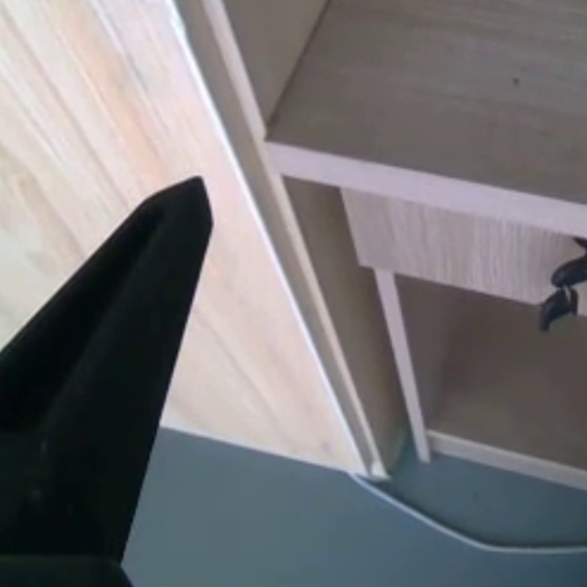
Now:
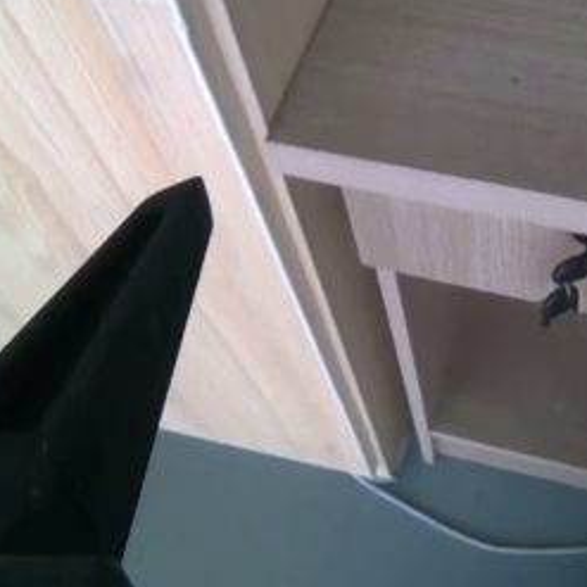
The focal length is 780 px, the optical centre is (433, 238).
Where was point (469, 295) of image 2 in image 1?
[467, 295]
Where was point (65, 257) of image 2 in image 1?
[61, 255]
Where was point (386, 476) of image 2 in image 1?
[382, 475]
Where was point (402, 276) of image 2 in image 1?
[401, 278]
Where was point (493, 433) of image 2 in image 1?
[490, 433]
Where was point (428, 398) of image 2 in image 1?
[425, 398]
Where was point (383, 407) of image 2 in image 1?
[380, 407]
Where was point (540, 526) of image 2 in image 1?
[536, 526]
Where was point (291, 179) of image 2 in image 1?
[289, 180]
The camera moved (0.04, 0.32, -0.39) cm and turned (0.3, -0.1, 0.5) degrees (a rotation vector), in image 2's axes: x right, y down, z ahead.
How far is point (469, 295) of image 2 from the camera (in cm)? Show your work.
In image 1: (467, 295)
Lens distortion: small
Corrected for the turn = (467, 295) rotated by (-0.3, 0.1, -0.5) degrees = (469, 299)
Parallax in y = 299 − 295 = 4 px, too small to triangulate
Depth by eye ≈ 101.0 cm
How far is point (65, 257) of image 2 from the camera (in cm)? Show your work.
In image 1: (61, 255)
Lens distortion: small
Corrected for the turn = (61, 255) rotated by (-0.3, 0.1, -0.5) degrees = (63, 262)
Parallax in y = 262 − 257 = 5 px, too small to triangulate
Depth by eye ≈ 56.3 cm
